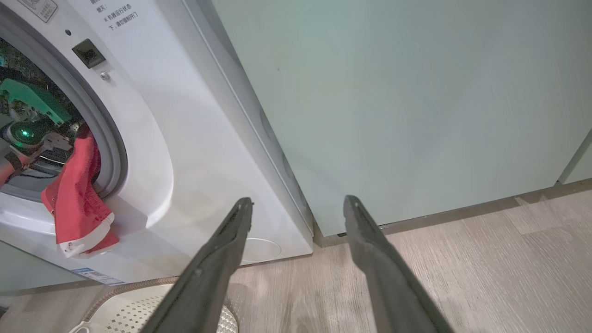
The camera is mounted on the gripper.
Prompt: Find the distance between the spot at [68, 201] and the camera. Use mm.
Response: 302 mm

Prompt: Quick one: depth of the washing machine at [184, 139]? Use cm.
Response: 25.9 cm

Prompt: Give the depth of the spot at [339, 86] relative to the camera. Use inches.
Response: 8.9 in

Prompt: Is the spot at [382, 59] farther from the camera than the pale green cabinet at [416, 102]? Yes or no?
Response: no

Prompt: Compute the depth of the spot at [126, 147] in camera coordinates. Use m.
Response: 0.290 m

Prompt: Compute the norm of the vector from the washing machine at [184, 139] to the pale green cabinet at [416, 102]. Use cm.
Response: 26.3 cm

